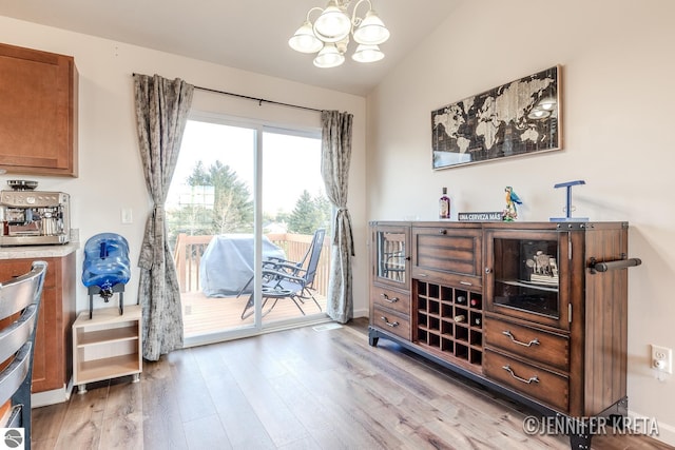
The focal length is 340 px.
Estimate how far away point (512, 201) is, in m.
2.39
